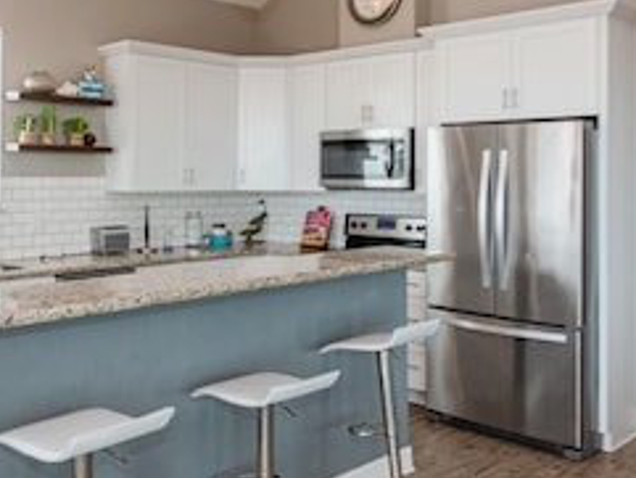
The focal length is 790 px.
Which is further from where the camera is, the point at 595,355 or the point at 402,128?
the point at 402,128

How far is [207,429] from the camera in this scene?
3003mm

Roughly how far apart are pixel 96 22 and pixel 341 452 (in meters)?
3.52

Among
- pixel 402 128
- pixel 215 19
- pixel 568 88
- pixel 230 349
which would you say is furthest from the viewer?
pixel 215 19

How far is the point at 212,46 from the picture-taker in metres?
6.35

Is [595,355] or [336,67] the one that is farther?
[336,67]

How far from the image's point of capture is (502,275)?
4577 millimetres

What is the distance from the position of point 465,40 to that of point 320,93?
1376 mm

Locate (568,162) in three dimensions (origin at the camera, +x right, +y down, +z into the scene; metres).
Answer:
(1.27, -0.42, 4.31)

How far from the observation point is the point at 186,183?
570 cm

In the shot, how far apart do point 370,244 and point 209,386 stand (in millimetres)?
3095

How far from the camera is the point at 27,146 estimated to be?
16.1ft

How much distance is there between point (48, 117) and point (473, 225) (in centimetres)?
281

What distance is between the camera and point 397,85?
539 centimetres

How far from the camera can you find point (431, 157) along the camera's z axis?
4.80 metres

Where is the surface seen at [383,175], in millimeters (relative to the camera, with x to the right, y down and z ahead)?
(414, -443, 5397)

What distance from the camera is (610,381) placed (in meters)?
4.53

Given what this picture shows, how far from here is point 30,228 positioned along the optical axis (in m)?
5.10

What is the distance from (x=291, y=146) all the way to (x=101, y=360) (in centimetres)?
361

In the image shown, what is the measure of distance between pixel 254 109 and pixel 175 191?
0.91 meters

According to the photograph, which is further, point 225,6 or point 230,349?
point 225,6

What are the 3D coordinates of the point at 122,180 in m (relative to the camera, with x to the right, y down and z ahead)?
(-1.40, -0.42, 5.43)

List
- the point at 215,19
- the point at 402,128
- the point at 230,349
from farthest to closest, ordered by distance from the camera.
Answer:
the point at 215,19 → the point at 402,128 → the point at 230,349
